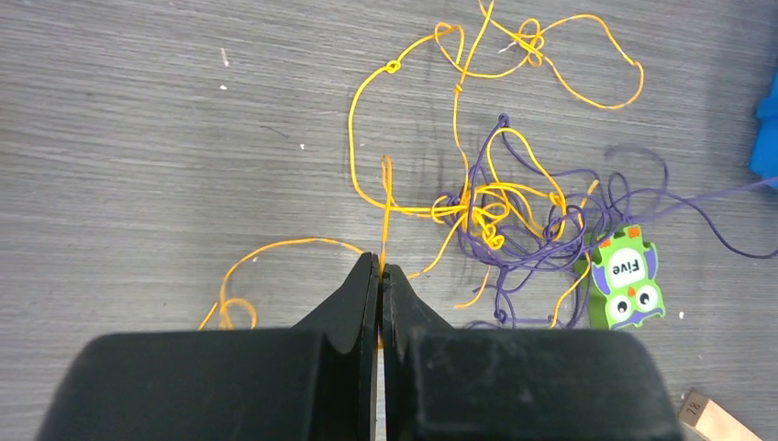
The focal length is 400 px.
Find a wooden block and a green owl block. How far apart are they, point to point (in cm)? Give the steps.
Wooden block: pixel (704, 415), depth ~ 28.8 cm
Green owl block: pixel (625, 294), depth ~ 26.8 cm
Gap across the image ~ 11.6 cm
Depth gap = 28.8 - 26.8 = 2.0 cm
Distance = sqrt(gap across the image**2 + depth gap**2) = sqrt(11.6**2 + 2.0**2) = 11.8 cm
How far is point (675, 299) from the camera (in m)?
0.300
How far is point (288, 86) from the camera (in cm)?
23.8
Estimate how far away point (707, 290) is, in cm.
30.7
